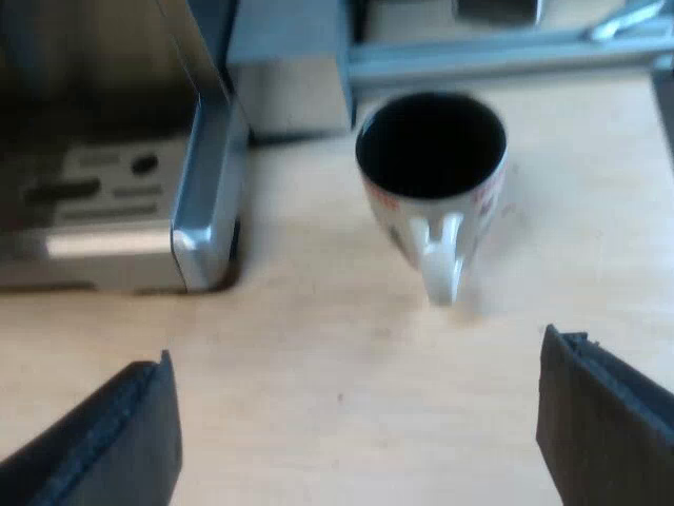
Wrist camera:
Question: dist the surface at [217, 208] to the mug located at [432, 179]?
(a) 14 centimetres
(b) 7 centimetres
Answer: a

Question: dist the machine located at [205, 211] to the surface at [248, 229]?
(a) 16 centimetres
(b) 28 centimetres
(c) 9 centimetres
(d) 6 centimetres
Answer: d

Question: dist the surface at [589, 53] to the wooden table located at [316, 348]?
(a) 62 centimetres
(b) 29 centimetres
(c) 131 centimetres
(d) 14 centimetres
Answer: b

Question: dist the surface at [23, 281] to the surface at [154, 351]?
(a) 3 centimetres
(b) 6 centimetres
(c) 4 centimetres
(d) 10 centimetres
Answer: d

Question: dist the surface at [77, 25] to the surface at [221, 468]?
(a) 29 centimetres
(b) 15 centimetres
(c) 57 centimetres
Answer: a

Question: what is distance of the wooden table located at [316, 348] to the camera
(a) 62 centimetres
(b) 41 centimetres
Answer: b

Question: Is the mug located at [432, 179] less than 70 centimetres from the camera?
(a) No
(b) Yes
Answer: b

